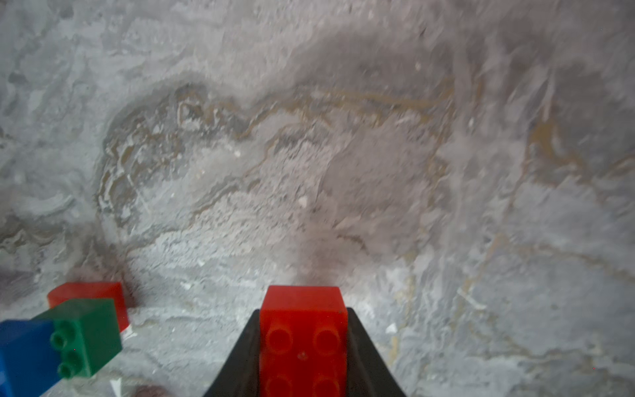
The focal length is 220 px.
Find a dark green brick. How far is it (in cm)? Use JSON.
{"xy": [87, 341], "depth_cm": 12.0}
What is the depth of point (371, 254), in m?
0.128
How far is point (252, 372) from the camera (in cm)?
7.0
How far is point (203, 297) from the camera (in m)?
0.148
